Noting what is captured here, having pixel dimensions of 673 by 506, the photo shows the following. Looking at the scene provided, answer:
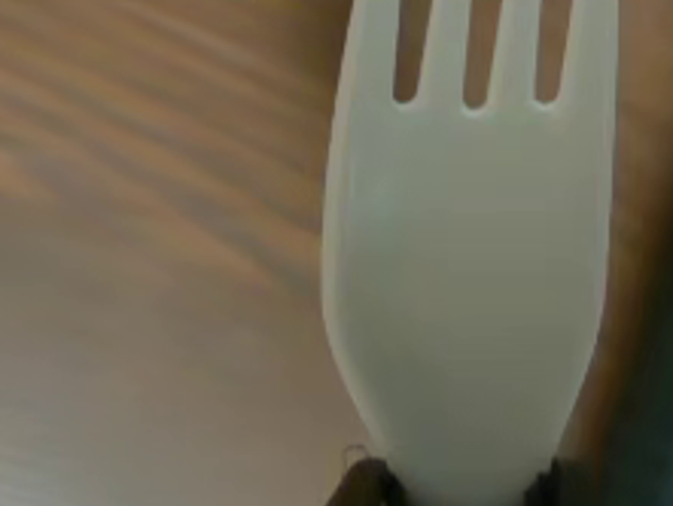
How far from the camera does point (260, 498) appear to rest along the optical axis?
1.071 feet

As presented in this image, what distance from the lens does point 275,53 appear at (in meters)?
0.334

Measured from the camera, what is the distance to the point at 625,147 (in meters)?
0.354

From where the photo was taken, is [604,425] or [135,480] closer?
[135,480]

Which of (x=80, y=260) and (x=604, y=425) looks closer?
(x=80, y=260)

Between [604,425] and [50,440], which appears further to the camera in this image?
[604,425]

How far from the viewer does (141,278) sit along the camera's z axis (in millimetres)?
323

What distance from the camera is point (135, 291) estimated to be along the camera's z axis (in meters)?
0.323

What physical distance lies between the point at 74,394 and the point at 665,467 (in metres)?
0.201

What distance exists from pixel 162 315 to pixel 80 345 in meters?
0.026

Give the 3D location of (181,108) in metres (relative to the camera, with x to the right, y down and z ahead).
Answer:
(-0.050, -0.048, 0.328)

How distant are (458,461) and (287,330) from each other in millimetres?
239

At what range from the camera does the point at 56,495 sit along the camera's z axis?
0.316 meters

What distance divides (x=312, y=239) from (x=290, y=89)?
0.051m

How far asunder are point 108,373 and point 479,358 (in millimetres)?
244

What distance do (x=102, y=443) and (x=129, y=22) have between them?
13.3 cm

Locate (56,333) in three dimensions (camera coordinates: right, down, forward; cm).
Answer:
(-8.4, 2.4, 31.8)

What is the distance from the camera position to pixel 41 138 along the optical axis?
0.320 m

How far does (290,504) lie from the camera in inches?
12.91

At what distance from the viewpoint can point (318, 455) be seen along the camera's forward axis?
330mm

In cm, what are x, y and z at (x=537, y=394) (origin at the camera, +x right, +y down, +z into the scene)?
(1.9, 1.3, 9.3)
